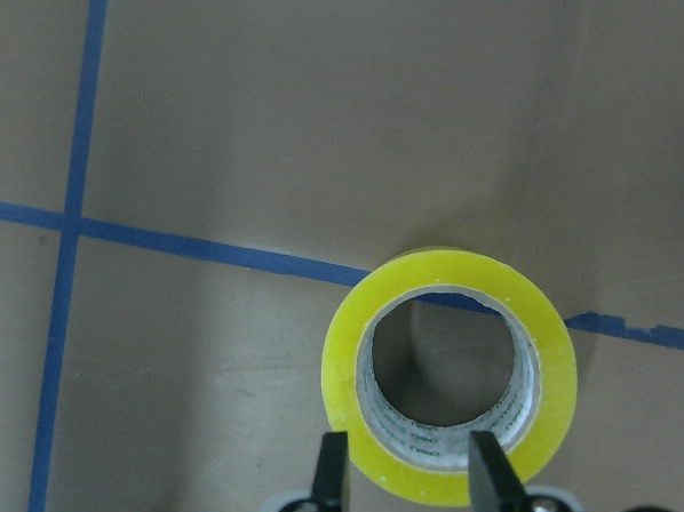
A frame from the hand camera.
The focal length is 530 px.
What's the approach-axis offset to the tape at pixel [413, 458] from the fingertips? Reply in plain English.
Depth-wise, along the approach, the tape at pixel [413, 458] lies in front of the fingers by 7 centimeters.
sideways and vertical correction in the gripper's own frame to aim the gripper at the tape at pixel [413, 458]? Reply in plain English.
The sideways and vertical offset from the gripper's axis to the tape at pixel [413, 458] is 1 centimeter right and 3 centimeters down.
